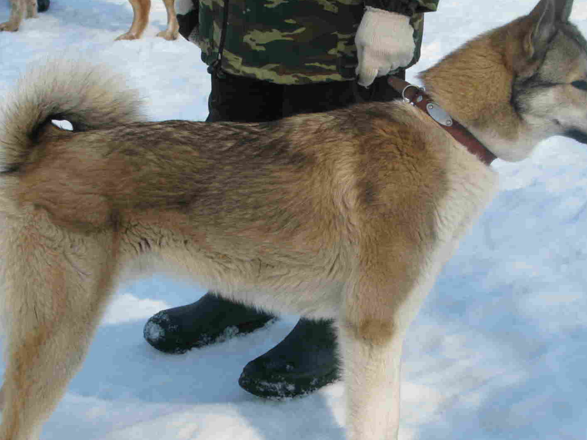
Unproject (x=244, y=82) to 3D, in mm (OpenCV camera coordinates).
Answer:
(-174, -487, 2544)

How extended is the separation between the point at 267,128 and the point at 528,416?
1301mm

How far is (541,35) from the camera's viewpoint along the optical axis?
1.97 m

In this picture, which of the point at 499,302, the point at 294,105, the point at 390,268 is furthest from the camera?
the point at 499,302

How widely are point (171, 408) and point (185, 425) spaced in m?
0.16

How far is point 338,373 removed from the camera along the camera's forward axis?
246 centimetres

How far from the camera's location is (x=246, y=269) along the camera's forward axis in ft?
6.85

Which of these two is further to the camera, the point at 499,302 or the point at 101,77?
the point at 499,302

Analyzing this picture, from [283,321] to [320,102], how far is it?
3.66ft

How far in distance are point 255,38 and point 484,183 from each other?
881mm

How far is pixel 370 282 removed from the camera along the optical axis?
1.98 m

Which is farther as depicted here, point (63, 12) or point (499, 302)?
point (63, 12)

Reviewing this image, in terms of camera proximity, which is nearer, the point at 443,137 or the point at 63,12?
the point at 443,137

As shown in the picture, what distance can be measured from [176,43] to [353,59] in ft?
13.8

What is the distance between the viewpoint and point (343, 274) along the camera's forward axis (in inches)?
80.6

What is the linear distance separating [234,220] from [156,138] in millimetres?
323

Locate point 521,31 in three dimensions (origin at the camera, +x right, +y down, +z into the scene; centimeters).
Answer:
(64, -52, 200)

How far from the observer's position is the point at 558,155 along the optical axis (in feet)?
13.9

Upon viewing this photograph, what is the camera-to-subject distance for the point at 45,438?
241 centimetres

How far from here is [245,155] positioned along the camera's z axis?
2059 millimetres

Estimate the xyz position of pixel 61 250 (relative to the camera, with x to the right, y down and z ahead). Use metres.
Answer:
(-0.61, 0.08, 1.89)

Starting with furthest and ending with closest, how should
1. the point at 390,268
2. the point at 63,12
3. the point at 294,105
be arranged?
1. the point at 63,12
2. the point at 294,105
3. the point at 390,268

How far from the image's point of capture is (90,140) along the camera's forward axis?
2.02 m
